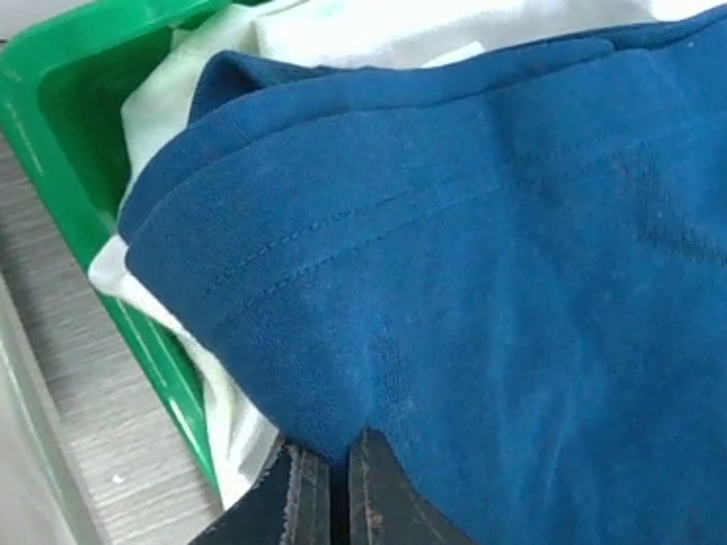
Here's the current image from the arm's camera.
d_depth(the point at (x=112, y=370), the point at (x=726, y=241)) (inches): 4
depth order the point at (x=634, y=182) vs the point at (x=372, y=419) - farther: point at (x=634, y=182)
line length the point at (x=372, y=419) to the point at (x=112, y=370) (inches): 7
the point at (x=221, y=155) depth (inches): 6
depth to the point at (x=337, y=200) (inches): 6
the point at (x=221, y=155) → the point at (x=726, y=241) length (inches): 5
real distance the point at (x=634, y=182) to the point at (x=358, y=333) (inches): 4
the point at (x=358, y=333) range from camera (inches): 6
